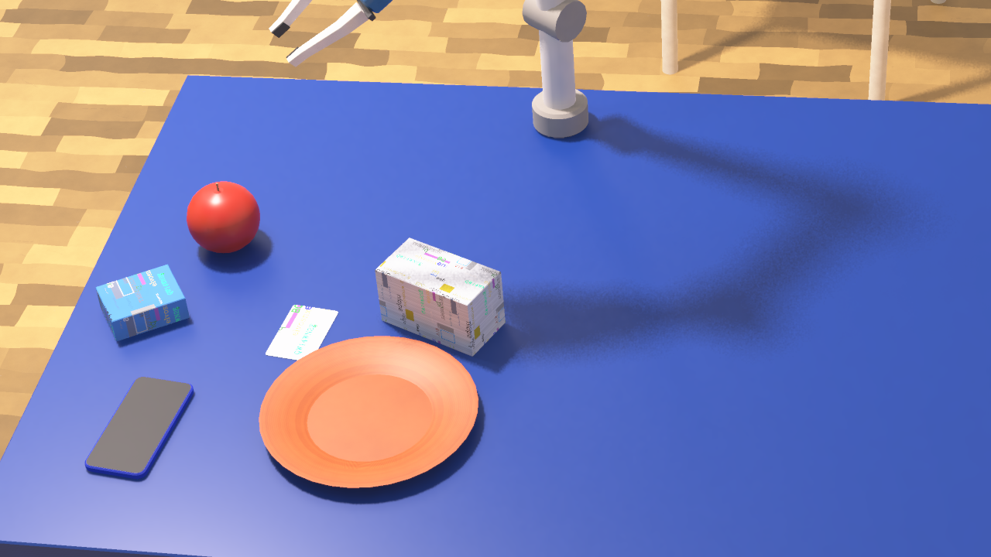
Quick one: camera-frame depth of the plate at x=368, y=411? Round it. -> 2.2 metres.
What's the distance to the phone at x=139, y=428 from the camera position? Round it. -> 2.2 metres.
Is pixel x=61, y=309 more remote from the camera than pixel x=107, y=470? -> Yes.
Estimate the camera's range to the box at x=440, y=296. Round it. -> 2.2 metres.
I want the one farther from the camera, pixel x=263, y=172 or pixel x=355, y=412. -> Pixel x=263, y=172.
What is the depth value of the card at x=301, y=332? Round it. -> 2.3 metres.
